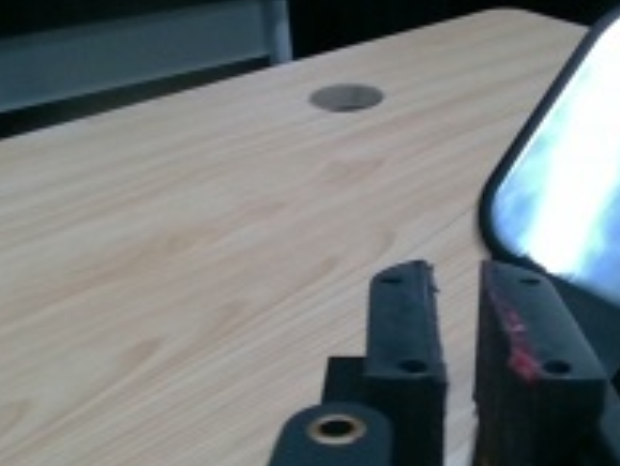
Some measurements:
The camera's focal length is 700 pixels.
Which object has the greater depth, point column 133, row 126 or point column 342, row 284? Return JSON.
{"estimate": "point column 133, row 126"}

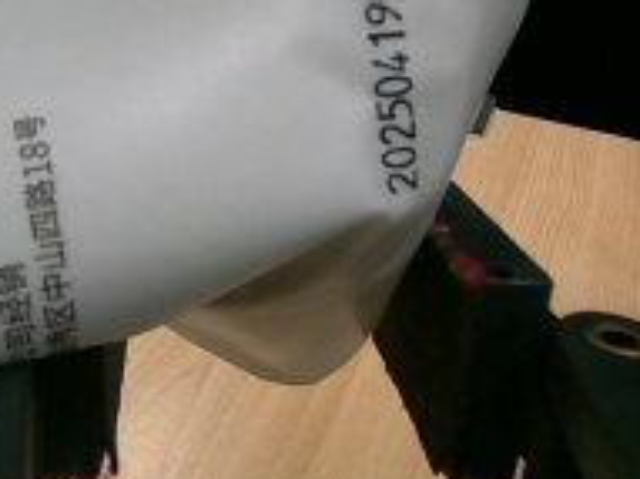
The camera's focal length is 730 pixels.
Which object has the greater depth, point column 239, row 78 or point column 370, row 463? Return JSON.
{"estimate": "point column 370, row 463"}

